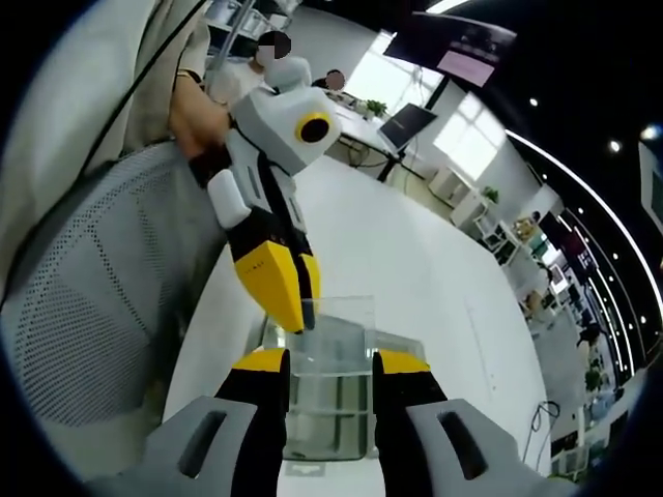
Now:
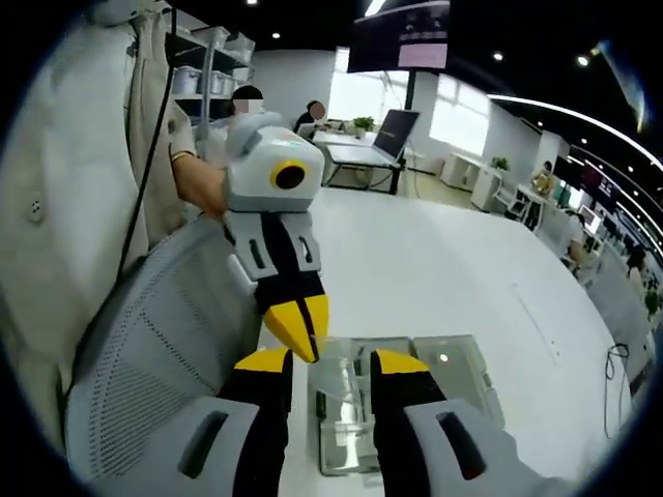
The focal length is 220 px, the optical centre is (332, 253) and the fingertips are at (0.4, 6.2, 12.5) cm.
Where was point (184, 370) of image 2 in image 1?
[121, 301]
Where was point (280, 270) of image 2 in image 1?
[274, 212]
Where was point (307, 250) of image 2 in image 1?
[294, 209]
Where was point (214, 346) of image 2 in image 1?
[160, 283]
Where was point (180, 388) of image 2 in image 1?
[114, 320]
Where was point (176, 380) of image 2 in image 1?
[111, 311]
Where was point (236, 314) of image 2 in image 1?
[192, 254]
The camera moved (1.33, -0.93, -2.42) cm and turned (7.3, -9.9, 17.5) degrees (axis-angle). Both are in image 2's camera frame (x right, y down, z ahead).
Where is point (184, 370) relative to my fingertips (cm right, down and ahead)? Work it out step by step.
In image 1: (121, 301)
Lens distortion: too large to triangulate
Depth ~ 17.3 cm
Right of the camera ~ -16.0 cm
Down from the camera ~ 12.7 cm
From the fingertips = (right, down, depth) - fingertips = (-16.0, 12.7, 17.3) - (0.4, 6.2, 12.5) = (-16.4, 6.5, 4.8) cm
Is that point where the fingertips would close? no
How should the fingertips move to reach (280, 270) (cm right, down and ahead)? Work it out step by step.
In image 1: (274, 212)
Lens distortion: too large to triangulate
Depth ~ 16.8 cm
Right of the camera ~ -4.1 cm
Down from the camera ~ 1.4 cm
From the fingertips = (right, down, depth) - fingertips = (-4.1, 1.4, 16.8) - (0.4, 6.2, 12.5) = (-4.5, -4.8, 4.3) cm
Is that point where the fingertips would close? no
